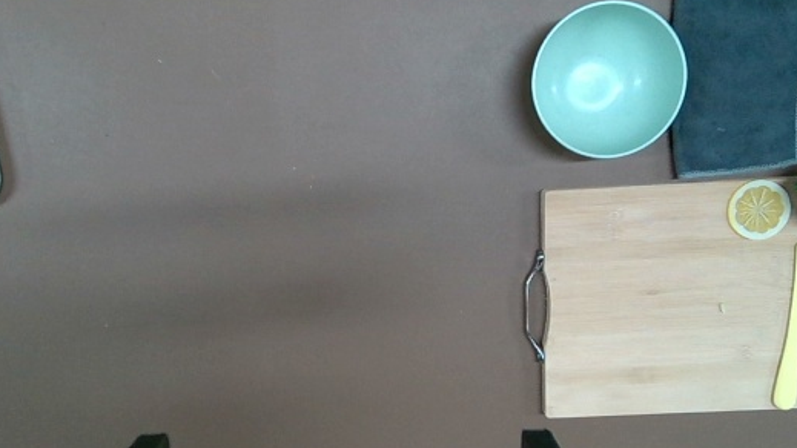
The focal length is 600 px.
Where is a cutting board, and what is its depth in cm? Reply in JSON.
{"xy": [661, 298], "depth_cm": 58.3}
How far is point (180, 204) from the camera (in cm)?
58.6
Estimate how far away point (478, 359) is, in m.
0.609
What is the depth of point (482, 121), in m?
0.568
